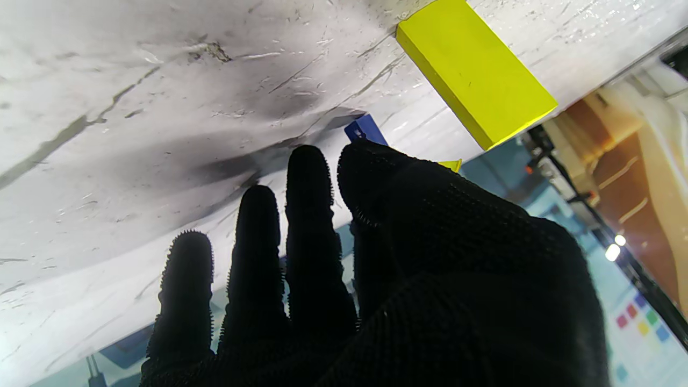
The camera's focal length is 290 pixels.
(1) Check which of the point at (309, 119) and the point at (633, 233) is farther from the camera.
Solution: The point at (633, 233).
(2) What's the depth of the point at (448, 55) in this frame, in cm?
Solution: 7.8 cm.
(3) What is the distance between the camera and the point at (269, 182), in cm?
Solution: 13.3 cm.
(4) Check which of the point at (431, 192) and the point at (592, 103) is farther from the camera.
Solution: The point at (592, 103).
